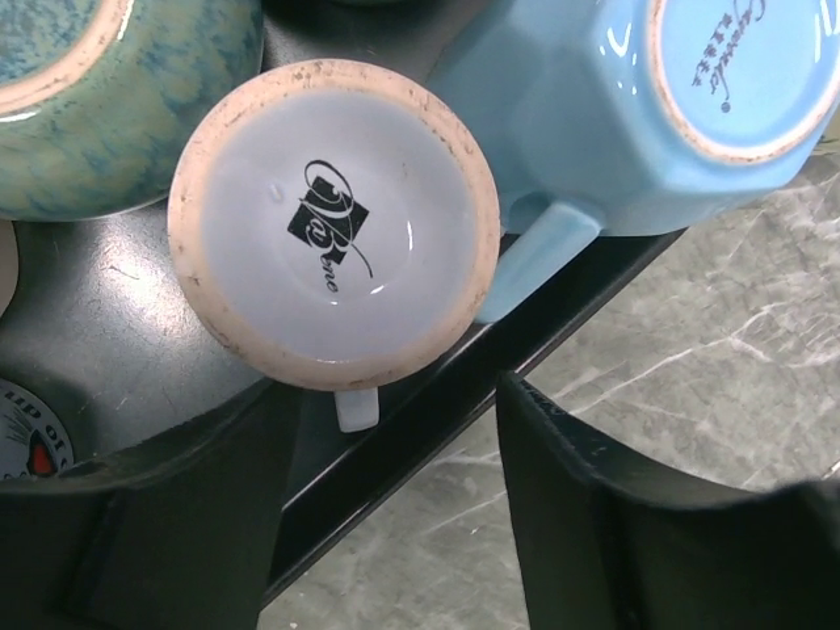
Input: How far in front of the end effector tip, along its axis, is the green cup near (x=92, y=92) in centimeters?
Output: 1.4 cm
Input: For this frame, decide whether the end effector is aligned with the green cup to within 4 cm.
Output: no
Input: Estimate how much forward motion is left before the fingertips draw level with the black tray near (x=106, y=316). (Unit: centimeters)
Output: 3.4 cm
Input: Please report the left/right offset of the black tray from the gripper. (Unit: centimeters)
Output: left: 10.7 cm
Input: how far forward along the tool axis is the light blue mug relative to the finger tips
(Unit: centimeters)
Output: 1.6 cm
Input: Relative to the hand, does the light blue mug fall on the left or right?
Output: right
